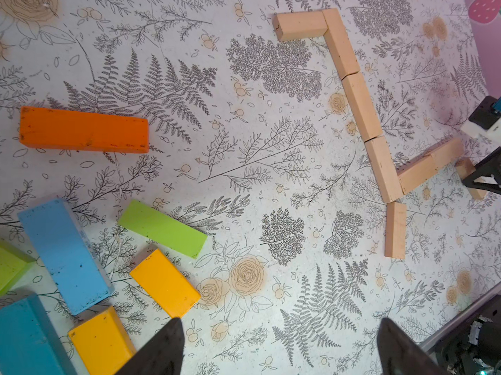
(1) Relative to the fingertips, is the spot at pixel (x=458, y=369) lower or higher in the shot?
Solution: lower
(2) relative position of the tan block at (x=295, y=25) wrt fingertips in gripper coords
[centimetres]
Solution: right: 2, up: 13, forward: 30
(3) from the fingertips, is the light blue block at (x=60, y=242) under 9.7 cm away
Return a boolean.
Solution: false
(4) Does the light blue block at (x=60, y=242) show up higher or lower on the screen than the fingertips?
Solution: higher
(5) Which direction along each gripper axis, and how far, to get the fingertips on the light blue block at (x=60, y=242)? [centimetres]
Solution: left: 18, down: 3, forward: 9
